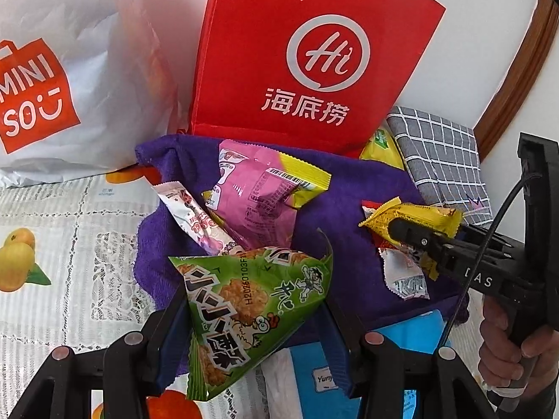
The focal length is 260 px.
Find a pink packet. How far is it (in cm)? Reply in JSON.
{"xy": [258, 199], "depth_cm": 18.8}
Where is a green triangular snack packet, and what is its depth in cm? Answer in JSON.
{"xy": [249, 309], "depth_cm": 9.0}
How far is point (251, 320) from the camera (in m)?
0.088
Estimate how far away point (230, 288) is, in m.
0.095
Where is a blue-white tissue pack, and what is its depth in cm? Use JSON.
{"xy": [313, 402], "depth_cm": 11.7}
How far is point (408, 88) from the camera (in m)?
0.368
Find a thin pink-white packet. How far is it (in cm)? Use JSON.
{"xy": [194, 220], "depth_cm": 19.2}
